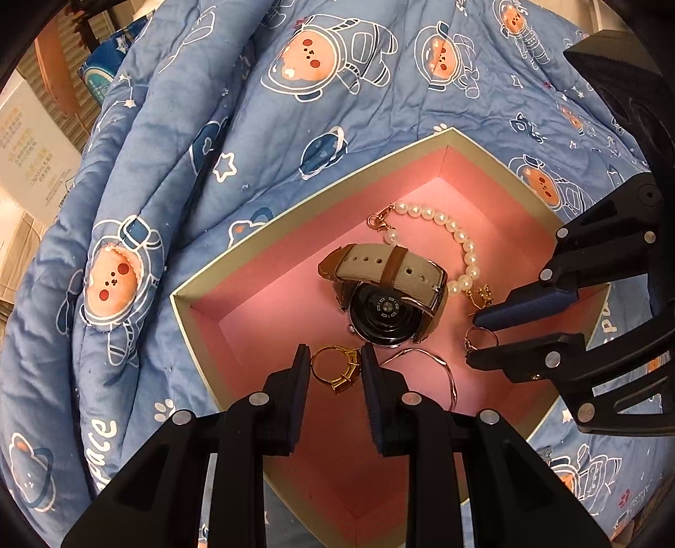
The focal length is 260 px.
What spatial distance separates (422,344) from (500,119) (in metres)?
0.280

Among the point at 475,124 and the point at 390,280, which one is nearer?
the point at 390,280

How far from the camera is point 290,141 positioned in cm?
16.9

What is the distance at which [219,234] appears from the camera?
0.168 metres

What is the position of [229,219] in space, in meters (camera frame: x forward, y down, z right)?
(0.174, -0.047, -0.079)

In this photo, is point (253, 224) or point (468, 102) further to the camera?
point (468, 102)

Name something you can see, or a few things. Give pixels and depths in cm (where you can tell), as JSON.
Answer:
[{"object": "pink-lined box", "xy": [270, 236], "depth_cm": 12.3}, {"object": "watch", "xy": [387, 291]}, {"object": "gold ring", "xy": [333, 367]}]

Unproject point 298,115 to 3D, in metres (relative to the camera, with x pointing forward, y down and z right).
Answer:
(0.157, -0.122, -0.028)

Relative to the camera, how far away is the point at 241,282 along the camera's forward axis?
0.135m

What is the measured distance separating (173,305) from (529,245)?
21.8 centimetres

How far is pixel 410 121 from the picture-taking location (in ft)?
0.666

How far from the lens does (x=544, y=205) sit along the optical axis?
0.372ft

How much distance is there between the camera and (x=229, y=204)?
17.2 centimetres

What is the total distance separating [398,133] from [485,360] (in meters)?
0.202

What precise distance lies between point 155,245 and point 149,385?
9.0 centimetres

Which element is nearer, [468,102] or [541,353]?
[541,353]

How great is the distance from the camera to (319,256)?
16.1 centimetres

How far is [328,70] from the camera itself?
0.139 metres
